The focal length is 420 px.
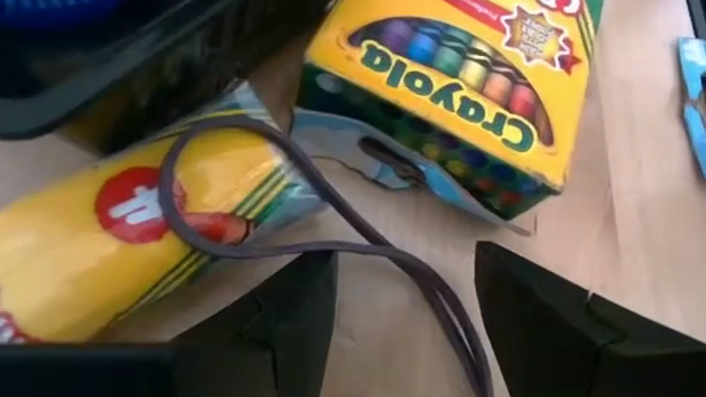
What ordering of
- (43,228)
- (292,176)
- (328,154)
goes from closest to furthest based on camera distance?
(43,228), (292,176), (328,154)

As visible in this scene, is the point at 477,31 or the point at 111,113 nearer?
the point at 111,113

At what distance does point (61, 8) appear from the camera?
0.107m

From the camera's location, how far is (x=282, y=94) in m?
0.122

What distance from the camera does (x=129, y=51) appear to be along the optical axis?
6.0cm

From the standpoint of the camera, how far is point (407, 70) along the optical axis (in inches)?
4.17

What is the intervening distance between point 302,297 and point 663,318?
0.122 metres

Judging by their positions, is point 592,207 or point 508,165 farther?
point 592,207

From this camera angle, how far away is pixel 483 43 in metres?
0.114

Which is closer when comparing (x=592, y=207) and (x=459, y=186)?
(x=459, y=186)

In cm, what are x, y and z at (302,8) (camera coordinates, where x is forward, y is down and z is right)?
(11.0, -5.0, -1.3)

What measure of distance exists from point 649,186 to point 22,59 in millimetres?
195

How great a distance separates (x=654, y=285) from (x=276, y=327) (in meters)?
0.129

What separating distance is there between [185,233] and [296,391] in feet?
0.117

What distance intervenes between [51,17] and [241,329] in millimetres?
98

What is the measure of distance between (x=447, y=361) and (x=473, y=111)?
0.215 feet

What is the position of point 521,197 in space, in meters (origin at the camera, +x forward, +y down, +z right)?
(0.110, 0.000, 0.045)

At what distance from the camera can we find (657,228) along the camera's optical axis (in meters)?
0.140

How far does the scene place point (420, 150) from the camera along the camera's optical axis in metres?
0.110

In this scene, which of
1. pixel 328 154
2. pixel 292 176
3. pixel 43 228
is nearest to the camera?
pixel 43 228

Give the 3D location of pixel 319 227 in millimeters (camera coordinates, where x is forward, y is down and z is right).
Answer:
(115, 8, -9)

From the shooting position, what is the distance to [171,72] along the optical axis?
0.260 ft

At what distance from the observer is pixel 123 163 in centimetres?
8.4
